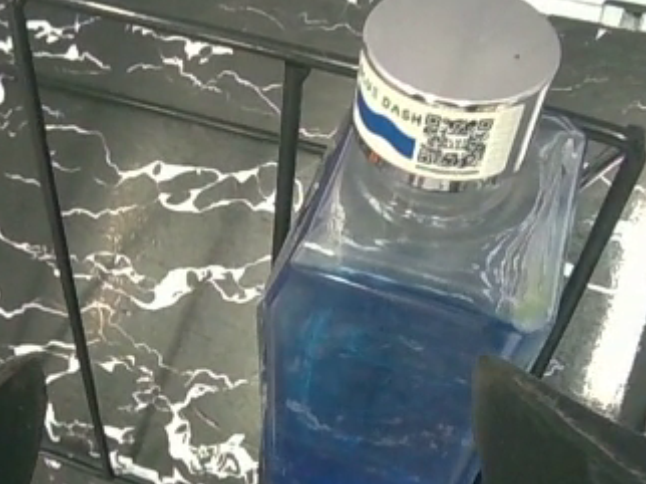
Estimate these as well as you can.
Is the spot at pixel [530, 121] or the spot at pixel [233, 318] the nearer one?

The spot at pixel [530, 121]

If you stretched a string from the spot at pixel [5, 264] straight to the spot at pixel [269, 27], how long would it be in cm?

Roughly 19.7 cm

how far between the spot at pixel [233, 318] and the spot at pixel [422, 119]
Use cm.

Roughly 28.6 cm

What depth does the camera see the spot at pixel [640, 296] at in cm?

Roughly 38.2 cm

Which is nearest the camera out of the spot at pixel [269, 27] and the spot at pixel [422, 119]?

The spot at pixel [422, 119]

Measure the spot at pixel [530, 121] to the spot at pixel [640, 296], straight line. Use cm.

Roughly 26.6 cm

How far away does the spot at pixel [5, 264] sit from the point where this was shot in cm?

Roughly 43.2 cm

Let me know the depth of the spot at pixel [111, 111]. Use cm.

Roughly 42.5 cm

